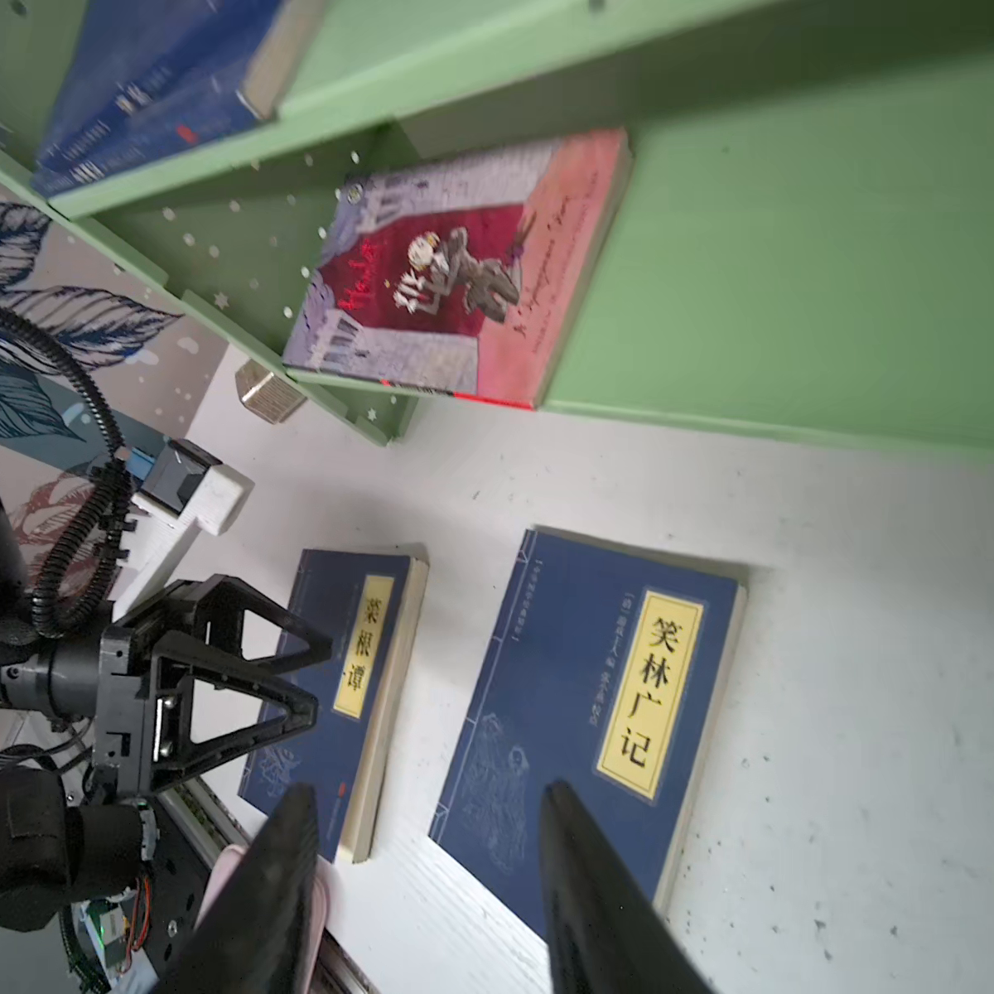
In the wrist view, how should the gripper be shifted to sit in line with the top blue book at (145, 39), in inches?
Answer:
Left 3.3 inches, up 5.0 inches
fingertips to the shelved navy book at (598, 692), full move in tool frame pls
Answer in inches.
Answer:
Right 3.8 inches, down 5.6 inches, forward 6.4 inches
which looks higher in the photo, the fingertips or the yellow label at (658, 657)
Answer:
The yellow label at (658, 657)
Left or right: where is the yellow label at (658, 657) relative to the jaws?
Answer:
Right
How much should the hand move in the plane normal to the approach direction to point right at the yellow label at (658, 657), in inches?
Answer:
Right 4.8 inches, down 4.6 inches
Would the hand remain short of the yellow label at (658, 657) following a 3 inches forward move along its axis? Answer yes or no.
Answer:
Yes
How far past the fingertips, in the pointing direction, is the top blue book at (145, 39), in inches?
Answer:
5.9 inches
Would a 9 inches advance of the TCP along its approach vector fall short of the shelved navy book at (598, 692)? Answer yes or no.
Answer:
No
